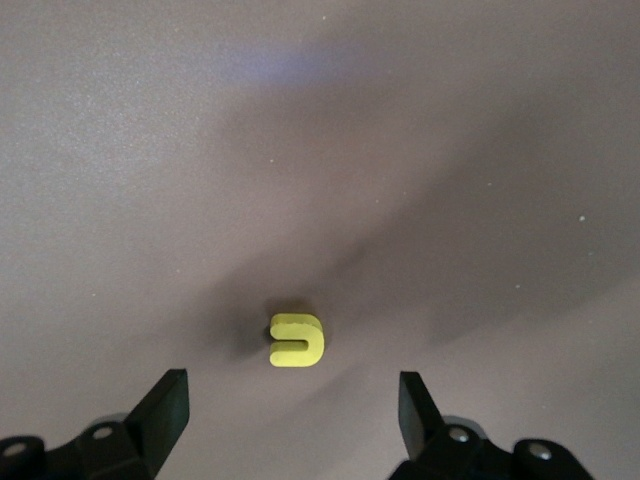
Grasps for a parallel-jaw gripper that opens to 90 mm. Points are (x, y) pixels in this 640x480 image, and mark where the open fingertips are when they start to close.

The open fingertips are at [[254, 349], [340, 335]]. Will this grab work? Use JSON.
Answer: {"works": true}

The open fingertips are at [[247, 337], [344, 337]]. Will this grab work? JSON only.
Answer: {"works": true}

